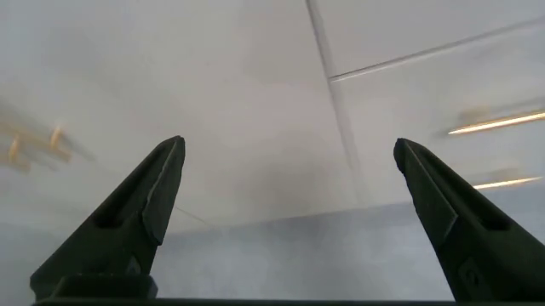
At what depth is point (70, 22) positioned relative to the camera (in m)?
0.24

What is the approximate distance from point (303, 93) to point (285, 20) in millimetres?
97

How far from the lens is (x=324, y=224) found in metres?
0.77

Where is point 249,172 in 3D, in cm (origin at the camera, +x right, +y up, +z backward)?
(-3.8, -3.5, -49.0)

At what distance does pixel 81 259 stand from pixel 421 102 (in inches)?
14.59

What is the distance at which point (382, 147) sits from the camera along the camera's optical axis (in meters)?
0.43

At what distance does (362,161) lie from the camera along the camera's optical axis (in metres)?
0.46

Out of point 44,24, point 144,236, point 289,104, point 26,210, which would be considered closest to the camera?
point 144,236

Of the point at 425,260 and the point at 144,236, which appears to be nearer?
the point at 144,236

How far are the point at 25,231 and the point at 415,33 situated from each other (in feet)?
3.09

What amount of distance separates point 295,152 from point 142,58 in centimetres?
24.9

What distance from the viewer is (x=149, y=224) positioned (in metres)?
0.09

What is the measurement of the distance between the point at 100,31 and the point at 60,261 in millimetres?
244

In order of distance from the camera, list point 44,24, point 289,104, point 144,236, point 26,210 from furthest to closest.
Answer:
point 26,210 > point 289,104 > point 44,24 > point 144,236

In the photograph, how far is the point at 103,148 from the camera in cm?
41.0

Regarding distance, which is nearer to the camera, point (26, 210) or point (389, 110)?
point (389, 110)

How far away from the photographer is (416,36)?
0.26 metres

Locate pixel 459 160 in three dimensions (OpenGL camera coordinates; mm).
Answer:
(317, -12, -465)

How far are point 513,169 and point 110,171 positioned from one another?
715mm

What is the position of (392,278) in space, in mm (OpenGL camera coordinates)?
(283, -294, -647)

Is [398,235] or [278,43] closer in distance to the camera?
[278,43]

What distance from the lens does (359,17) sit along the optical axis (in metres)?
0.24

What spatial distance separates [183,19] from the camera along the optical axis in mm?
239
